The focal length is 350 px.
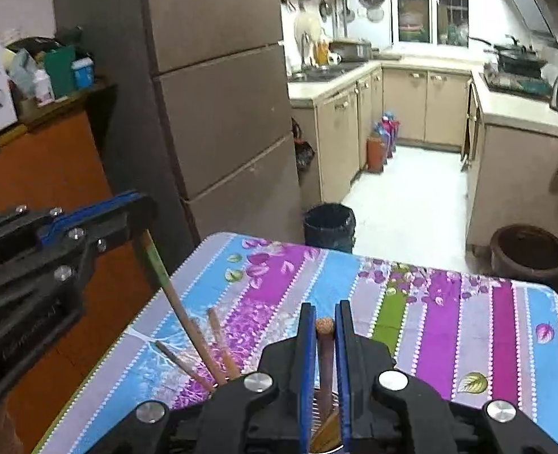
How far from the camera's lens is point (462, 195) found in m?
2.202

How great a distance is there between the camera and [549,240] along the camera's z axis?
1.254 m

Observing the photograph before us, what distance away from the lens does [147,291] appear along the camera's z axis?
1180 mm

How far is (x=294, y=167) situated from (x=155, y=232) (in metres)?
0.608

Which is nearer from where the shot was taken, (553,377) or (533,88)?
(553,377)

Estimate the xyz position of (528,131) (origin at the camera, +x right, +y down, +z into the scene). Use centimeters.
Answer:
(105.3, -42.2, 116.5)

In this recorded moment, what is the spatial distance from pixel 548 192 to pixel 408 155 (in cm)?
164.6

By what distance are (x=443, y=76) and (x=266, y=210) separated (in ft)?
7.120

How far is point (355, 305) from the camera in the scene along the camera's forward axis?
58.3 centimetres

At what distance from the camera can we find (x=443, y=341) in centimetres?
48.5

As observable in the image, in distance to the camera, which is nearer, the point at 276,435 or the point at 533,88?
the point at 276,435

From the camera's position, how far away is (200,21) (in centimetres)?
78.8

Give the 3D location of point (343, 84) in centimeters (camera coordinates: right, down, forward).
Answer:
(36.8, -85.8, 193.6)

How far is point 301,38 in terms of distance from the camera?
2.427 m

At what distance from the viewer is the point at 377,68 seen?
101.33 inches

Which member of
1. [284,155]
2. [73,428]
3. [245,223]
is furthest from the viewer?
[284,155]

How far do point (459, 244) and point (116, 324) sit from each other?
174.4 cm
